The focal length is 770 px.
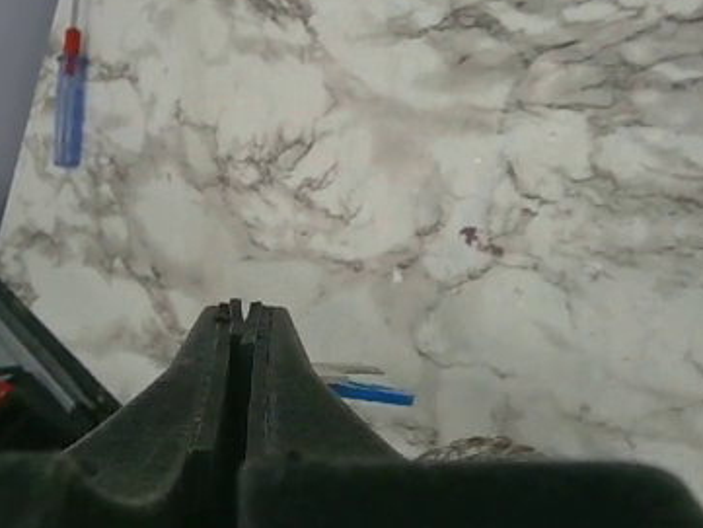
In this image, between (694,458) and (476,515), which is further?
(694,458)

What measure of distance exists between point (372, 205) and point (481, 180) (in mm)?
66

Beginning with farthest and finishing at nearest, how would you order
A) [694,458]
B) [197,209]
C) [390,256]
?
[197,209], [390,256], [694,458]

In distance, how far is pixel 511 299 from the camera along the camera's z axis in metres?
0.34

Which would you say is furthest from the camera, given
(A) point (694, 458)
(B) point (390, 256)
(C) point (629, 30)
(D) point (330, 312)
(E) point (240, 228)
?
(E) point (240, 228)

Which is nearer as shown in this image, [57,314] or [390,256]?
[390,256]

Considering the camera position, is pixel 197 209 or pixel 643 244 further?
pixel 197 209

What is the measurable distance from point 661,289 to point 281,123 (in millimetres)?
241

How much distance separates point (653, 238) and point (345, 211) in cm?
16.4

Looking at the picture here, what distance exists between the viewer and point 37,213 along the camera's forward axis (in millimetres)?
669

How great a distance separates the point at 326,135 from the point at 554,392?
0.19m

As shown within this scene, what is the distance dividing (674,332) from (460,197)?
0.11m

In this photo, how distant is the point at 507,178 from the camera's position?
350 millimetres

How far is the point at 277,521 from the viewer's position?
31 millimetres

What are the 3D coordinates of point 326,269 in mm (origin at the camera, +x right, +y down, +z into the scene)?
(-15, 3, 420)

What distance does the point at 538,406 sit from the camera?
1.085 feet

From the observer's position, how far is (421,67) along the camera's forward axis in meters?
0.39

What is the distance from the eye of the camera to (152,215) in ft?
1.77

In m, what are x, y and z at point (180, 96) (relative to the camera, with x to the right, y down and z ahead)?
(-0.122, -0.119, 0.531)

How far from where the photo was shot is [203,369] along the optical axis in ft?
0.35

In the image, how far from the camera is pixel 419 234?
0.38m

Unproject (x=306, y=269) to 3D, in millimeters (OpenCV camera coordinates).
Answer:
(-26, 3, 431)

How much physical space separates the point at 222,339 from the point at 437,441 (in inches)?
10.30
